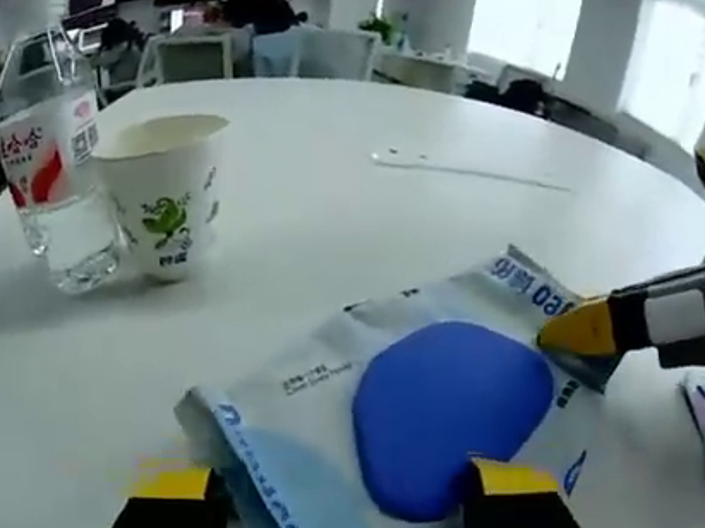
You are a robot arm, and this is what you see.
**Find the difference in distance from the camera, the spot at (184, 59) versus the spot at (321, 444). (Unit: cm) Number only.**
144.0

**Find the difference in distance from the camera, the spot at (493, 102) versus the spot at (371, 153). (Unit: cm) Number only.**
191.3

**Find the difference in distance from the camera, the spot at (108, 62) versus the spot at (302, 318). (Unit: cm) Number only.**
176.0

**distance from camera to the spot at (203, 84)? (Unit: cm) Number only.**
72.0

